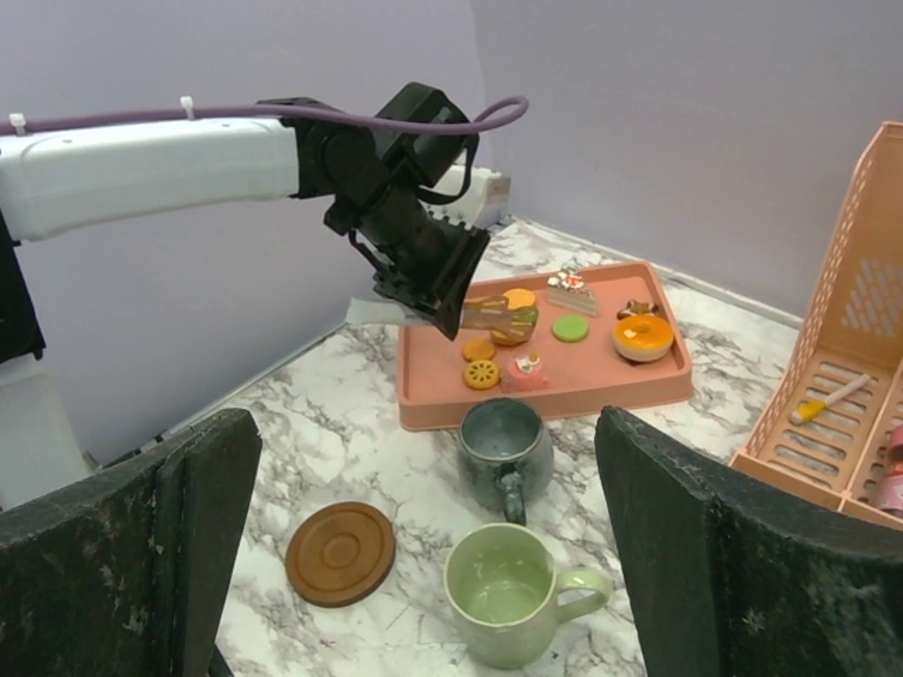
Moving sideways, through which edge could the tray at pixel [597, 381] leave the frame only after the longer trip: right or left?
Left
Bucketing x into two bins where bin 0 is the right half, which does the part of the tray at pixel [597, 381] fall in, column 0 or column 1?
Column 0
